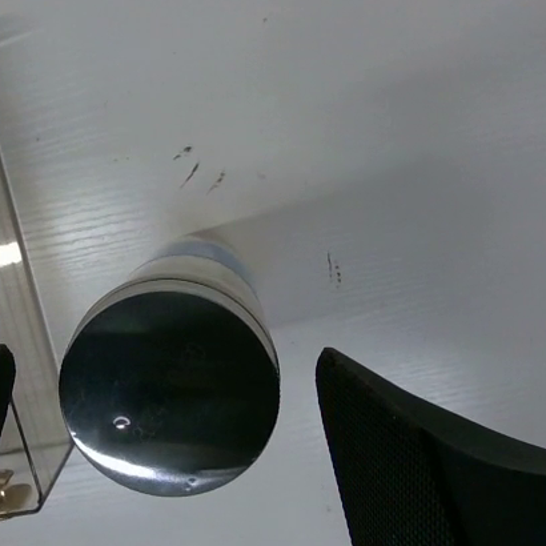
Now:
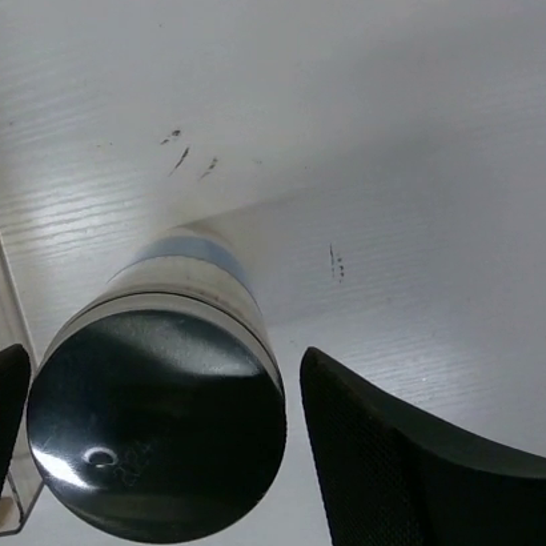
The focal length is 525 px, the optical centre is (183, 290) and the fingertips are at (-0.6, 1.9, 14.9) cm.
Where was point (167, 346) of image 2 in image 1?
[179, 325]
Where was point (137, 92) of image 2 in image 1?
[153, 112]
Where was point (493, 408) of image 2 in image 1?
[481, 408]
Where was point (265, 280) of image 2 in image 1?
[268, 284]
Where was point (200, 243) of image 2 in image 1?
[208, 246]
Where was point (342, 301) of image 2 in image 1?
[339, 305]
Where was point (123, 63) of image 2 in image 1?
[140, 85]
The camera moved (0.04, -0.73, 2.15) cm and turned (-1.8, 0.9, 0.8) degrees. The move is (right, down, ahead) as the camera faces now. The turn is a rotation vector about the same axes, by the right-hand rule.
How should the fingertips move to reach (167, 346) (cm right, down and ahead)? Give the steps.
Same point in image 1: (179, 325)
Lens distortion: small
With the camera's turn undone = (179, 325) rotated by (1.8, -0.9, -0.8) degrees = (171, 309)
Shift in y = 309 - 346 = -37 px
Pixels from centre = 309 - 290 = 19 px
Depth = (focal length * move down - pixels from centre * move ahead) / shift = (525 * (-0.73) - 19 * 2.15) / (-37) = (-383.25 - 40.85) / (-37) = -424.1 / (-37) = 11.5 cm
Right of the camera = (x - centre x) * depth / focal length = (167 - 183) * 11.5 / 525 = -0.4 cm
Down from the camera = (y - centre y) * depth / focal length = (346 - 290) * 11.5 / 525 = 1.2 cm
From the fingertips = (right, down, depth) - fingertips = (-0.4, 1.2, 11.5) - (-0.6, 1.9, 14.9) = (0.2, -0.7, -3.4) cm
Would closing now pinch that exact spot? no
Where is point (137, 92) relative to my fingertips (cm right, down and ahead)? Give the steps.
Same point in image 1: (153, 112)
Lens distortion: small
With the camera's turn undone = (153, 112) rotated by (1.8, -0.9, -0.8) degrees = (142, 94)
Shift in x = 142 - 137 = 5 px, too small to triangulate
Depth ≈ 24.0 cm
Right of the camera = (x - centre x) * depth / focal length = (137 - 183) * 24.0 / 525 = -2.1 cm
Down from the camera = (y - centre y) * depth / focal length = (92 - 290) * 24.0 / 525 = -9.1 cm
From the fingertips = (right, down, depth) - fingertips = (-2.1, -9.1, 24.0) - (-0.6, 1.9, 14.9) = (-1.5, -11.0, 9.1) cm
Would closing now pinch that exact spot? no
